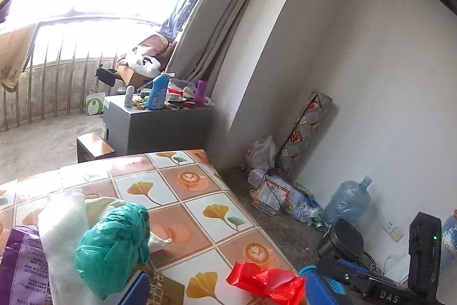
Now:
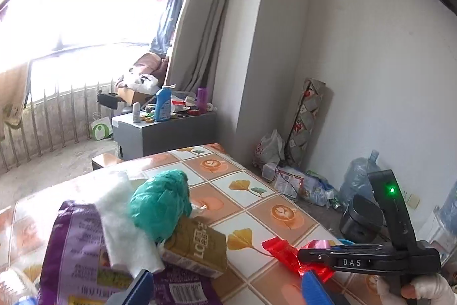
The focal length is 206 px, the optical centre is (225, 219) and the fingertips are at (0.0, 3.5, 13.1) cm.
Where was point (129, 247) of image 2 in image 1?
[74, 301]
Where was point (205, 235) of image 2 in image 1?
[159, 290]
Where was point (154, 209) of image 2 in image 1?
[100, 268]
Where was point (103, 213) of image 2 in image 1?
[49, 257]
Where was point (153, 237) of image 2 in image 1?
[99, 296]
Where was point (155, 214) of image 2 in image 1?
[100, 274]
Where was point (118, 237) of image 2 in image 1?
[63, 289]
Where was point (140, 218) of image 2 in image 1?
[84, 276]
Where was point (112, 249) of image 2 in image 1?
[57, 303]
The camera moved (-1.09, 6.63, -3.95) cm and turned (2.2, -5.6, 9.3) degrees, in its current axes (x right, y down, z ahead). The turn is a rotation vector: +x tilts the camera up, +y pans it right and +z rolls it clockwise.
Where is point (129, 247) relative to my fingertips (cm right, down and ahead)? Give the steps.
Same point in image 1: (74, 301)
Lens distortion: too large to triangulate
Depth by eye ≈ 17.5 cm
Right of the camera ≈ -8.9 cm
Down from the camera ≈ 2.6 cm
Offset = (right, down, depth) − fingertips = (-8.9, 2.6, 17.5) − (0.0, 3.5, 13.1) = (-8.9, -0.9, 4.4) cm
Between the fingers? no
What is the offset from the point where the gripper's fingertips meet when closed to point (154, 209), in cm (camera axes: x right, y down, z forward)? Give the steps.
Same point in image 1: (100, 268)
Lens distortion: too large to triangulate
Depth by eye ≈ 18.1 cm
Right of the camera ≈ -6.5 cm
Down from the camera ≈ -0.9 cm
Offset = (right, down, depth) − fingertips = (-6.5, -0.9, 18.1) − (0.0, 3.5, 13.1) = (-6.5, -4.4, 5.0) cm
Between the fingers? no
